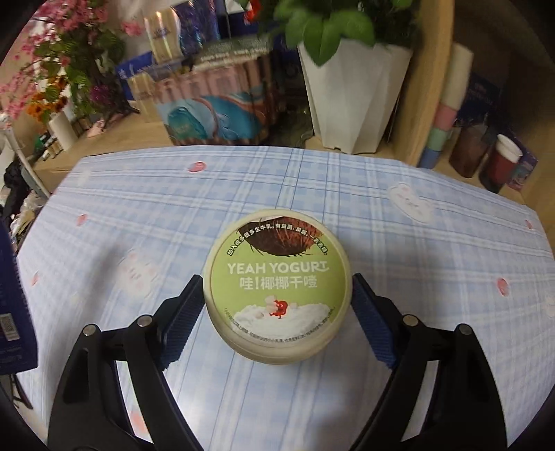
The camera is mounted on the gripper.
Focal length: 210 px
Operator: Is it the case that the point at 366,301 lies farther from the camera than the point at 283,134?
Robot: No
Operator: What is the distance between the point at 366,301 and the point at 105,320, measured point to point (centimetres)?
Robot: Approx. 23.9 centimetres
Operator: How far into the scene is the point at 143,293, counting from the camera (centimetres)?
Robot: Approx. 17.3 centimetres
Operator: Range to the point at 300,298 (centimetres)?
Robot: Approx. 10.0 centimetres
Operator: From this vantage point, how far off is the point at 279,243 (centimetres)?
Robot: Approx. 11.5 centimetres
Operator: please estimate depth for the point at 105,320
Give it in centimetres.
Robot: Approx. 15.1 centimetres
